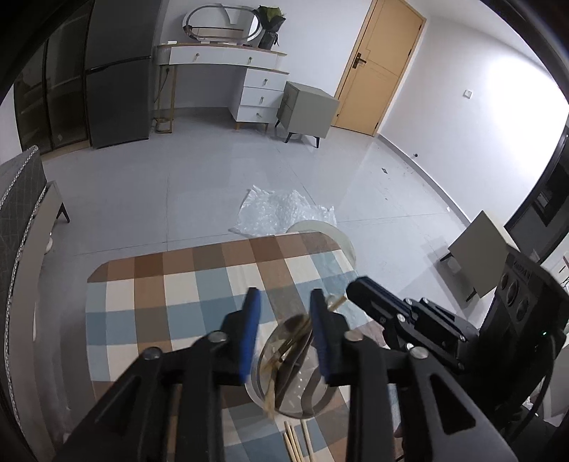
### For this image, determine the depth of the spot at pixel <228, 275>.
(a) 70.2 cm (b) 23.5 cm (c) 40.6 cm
c

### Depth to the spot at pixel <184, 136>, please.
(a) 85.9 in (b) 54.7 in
b

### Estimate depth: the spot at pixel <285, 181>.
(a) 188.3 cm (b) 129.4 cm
b

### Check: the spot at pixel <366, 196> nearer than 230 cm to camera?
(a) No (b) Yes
b

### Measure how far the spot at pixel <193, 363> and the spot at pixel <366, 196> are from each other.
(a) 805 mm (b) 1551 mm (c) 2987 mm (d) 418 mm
b

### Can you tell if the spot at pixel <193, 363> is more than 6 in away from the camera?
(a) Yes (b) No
b

